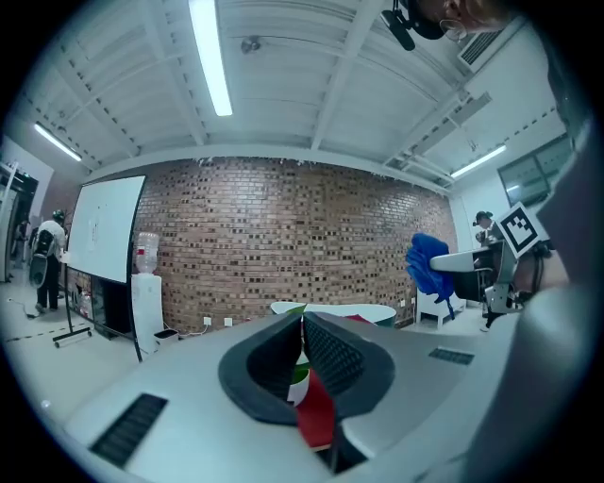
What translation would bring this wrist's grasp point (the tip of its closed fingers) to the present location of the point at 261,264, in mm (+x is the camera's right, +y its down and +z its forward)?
(-500, 275, 1583)

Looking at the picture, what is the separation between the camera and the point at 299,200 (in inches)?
77.27

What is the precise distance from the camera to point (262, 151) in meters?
2.038

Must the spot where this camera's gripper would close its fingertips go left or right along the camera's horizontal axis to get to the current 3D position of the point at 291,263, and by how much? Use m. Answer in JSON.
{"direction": "left", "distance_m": 0.148}

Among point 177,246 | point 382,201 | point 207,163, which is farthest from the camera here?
point 382,201

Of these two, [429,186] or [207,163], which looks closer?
[207,163]

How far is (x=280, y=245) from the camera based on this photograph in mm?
1783

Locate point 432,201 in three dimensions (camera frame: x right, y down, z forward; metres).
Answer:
(3.086, -0.862, 2.664)

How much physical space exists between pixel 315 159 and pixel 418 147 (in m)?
2.079

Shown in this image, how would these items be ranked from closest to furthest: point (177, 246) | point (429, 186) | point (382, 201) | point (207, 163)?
point (177, 246)
point (207, 163)
point (382, 201)
point (429, 186)

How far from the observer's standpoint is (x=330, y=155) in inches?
88.95

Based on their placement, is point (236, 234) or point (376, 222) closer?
point (236, 234)

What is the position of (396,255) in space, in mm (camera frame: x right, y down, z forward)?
(1563, 291, 2124)

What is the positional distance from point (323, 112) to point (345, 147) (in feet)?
3.240

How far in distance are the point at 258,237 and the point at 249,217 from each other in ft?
0.947

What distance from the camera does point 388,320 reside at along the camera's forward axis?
1225 millimetres

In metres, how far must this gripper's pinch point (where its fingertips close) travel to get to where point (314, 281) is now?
1.743

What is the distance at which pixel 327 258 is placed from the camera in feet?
6.138

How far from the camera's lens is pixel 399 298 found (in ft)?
6.568

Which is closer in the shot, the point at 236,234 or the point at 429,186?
the point at 236,234

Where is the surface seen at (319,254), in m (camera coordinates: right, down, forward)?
(0.222, 0.217, 1.857)

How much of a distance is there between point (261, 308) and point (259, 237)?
0.869 m

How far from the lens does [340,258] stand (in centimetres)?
190.4

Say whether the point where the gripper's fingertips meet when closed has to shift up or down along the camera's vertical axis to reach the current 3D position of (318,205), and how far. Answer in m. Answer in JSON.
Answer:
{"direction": "up", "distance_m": 0.516}

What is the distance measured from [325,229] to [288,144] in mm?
1608

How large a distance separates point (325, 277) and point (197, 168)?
8.121ft

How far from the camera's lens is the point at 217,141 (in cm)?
208.2
